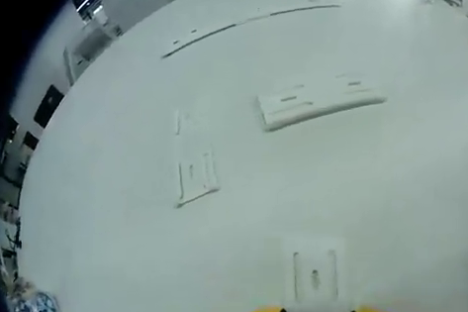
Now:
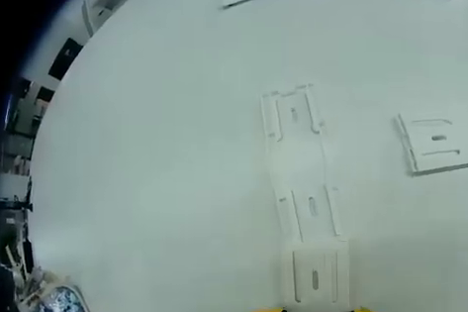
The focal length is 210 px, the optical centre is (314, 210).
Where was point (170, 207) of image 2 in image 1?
[158, 283]
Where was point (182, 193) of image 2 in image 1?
[168, 270]
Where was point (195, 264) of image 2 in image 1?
out of view
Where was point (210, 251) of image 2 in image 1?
out of view
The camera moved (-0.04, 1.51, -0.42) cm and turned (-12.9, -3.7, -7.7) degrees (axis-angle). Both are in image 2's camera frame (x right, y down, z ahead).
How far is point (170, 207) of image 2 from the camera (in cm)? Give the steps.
Same point in image 1: (158, 283)
Lens distortion: too large to triangulate
Depth by eye ~ 15.5 cm
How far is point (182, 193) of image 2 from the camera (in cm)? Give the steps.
Same point in image 1: (168, 270)
Lens distortion: too large to triangulate
Depth by eye ~ 15.4 cm
